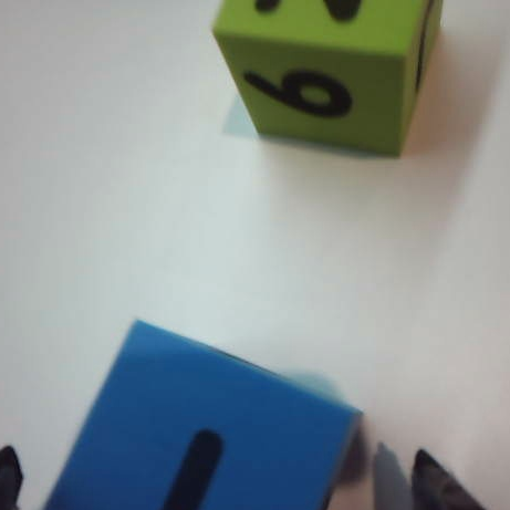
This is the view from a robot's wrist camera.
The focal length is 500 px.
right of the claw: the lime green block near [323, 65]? Yes
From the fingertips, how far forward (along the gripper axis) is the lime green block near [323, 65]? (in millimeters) Approx. 69 mm.
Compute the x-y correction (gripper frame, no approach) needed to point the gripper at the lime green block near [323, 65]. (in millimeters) Go 24 mm right and 62 mm up.
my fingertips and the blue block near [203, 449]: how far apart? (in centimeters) Distance is 0.4 cm.
